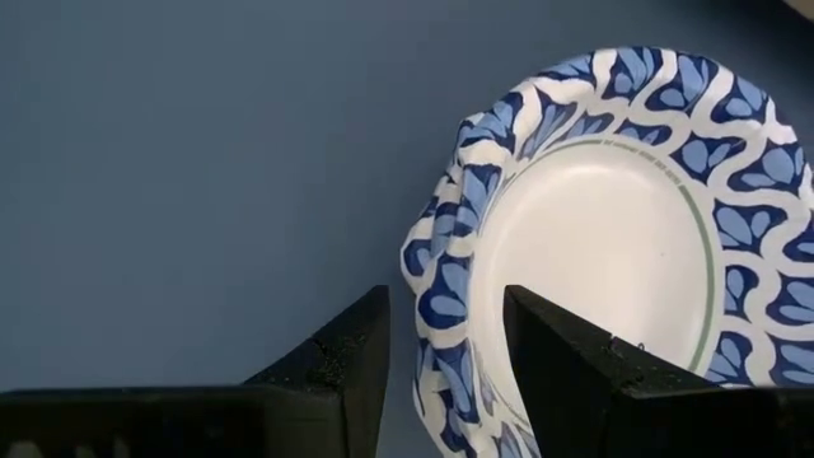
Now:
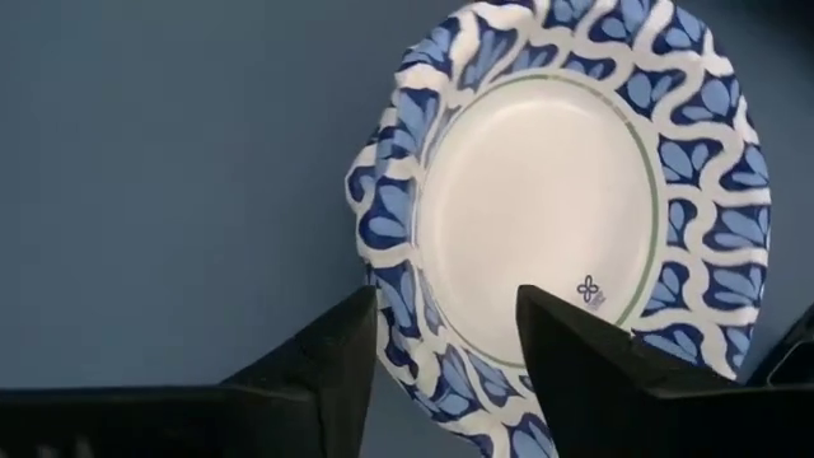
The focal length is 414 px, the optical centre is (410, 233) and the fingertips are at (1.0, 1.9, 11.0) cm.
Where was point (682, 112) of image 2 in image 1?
[741, 178]
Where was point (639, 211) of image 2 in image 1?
[693, 277]
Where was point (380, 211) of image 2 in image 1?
[442, 290]
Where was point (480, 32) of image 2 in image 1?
[542, 107]
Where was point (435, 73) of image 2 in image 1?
[499, 148]
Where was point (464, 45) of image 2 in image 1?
[527, 119]
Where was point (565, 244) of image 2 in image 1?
[616, 310]
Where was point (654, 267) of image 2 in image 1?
[711, 336]
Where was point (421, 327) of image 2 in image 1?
[479, 409]
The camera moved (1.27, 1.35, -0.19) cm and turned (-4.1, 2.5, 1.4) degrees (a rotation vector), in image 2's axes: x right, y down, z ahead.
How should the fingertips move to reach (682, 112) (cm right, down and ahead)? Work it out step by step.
Match in image 1: (741, 178)
Lens distortion: small
With the camera's turn undone = (741, 178) rotated by (4.1, -2.5, -1.4) degrees = (715, 142)
Parallax in x = 715 - 682 = 33 px
Pixels from centre = 715 - 410 = 305 px
Depth = (focal length * move right - pixels from centre * move ahead) / parallax = (414 * 1.27 - 305 * (-0.19)) / 33 = (525.78 - (-57.95)) / 33 = 583.73 / 33 = 17.7 cm
Right of the camera ~ 11.8 cm
Down from the camera ~ -5.2 cm
Offset = (right, down, depth) - fingertips = (11.8, -5.2, 17.7) - (1.0, 1.9, 11.0) = (10.8, -7.1, 6.7) cm
Between the fingers? no
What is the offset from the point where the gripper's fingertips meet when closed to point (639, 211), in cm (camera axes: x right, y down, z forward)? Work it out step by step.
Match in image 1: (693, 277)
Lens distortion: small
With the camera's turn undone = (693, 277) rotated by (4.1, -2.5, -1.4) degrees = (667, 240)
Parallax in y = 240 - 211 = 29 px
Pixels from centre = 240 - 233 = 7 px
Depth = (focal length * move down - pixels from centre * move ahead) / parallax = (414 * 1.35 - 7 * (-0.19)) / 29 = (558.9 - (-1.33)) / 29 = 560.23 / 29 = 19.3 cm
Right of the camera = (x - centre x) * depth / focal length = (639 - 410) * 19.3 / 414 = 10.7 cm
Down from the camera = (y - centre y) * depth / focal length = (211 - 233) * 19.3 / 414 = -1.0 cm
Offset = (right, down, depth) - fingertips = (10.7, -1.0, 19.3) - (1.0, 1.9, 11.0) = (9.7, -2.9, 8.3) cm
Between the fingers? no
